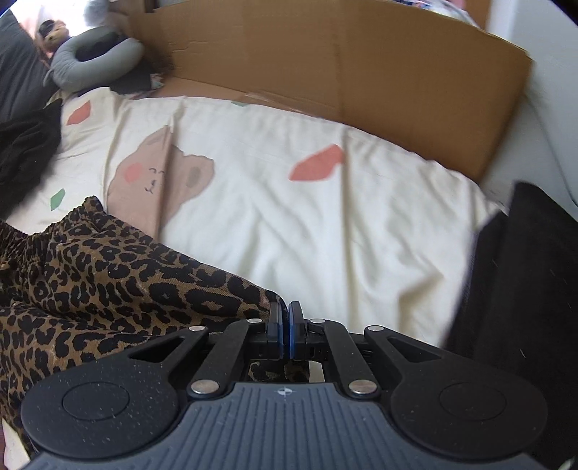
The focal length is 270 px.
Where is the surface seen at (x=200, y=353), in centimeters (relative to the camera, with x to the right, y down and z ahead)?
(-2.7, 3.6, 7.8)

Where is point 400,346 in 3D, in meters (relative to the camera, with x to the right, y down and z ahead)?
(0.037, 0.034, 0.077)

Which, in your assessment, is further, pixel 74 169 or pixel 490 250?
pixel 74 169

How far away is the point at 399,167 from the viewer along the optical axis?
29.7cm

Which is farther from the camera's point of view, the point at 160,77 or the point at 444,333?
the point at 160,77

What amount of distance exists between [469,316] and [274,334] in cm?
19.3

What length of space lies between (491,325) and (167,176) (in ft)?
1.322

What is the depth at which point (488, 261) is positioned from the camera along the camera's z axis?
0.683 ft

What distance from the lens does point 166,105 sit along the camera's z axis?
43.5 cm

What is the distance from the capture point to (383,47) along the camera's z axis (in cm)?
23.6

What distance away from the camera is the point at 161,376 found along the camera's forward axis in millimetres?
55

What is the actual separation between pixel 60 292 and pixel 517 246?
480mm

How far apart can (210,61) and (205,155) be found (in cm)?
29.7

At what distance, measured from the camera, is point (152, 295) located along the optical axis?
0.173m

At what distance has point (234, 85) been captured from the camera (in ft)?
1.559

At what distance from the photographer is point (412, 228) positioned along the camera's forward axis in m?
0.255

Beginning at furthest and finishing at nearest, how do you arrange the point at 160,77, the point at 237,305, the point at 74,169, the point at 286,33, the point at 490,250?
1. the point at 160,77
2. the point at 74,169
3. the point at 286,33
4. the point at 490,250
5. the point at 237,305

